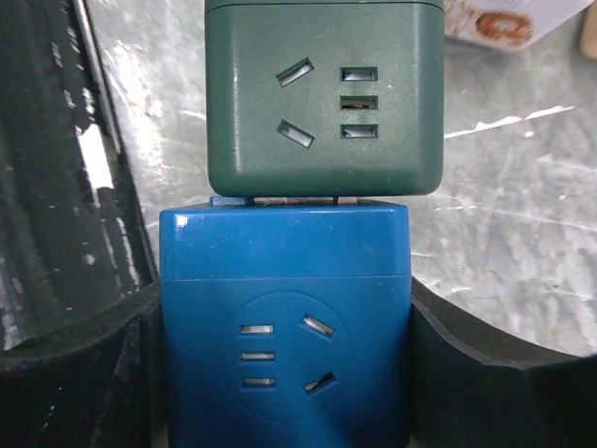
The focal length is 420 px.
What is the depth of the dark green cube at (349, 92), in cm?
9.6
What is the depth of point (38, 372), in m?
0.055
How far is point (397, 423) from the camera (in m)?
0.096
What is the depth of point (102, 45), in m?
0.193
